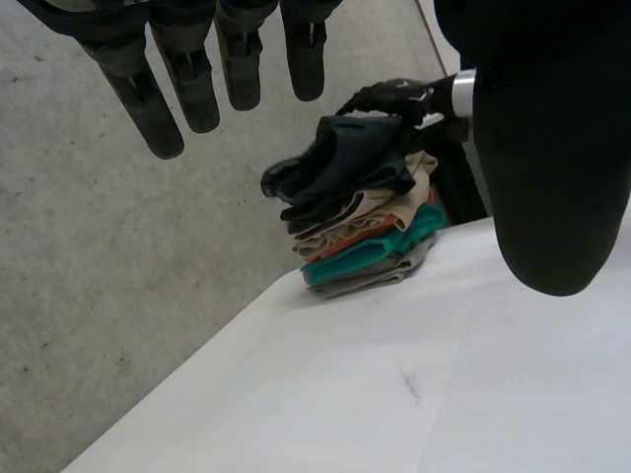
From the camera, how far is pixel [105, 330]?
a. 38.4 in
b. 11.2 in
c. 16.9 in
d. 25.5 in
d
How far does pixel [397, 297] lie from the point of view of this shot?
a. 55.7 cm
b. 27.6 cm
a
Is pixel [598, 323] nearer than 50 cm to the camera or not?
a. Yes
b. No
a
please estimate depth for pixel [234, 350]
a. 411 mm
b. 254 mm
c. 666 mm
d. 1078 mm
c
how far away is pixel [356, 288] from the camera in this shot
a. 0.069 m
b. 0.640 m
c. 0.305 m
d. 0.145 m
b
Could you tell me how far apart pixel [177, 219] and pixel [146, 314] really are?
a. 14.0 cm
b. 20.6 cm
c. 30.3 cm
b
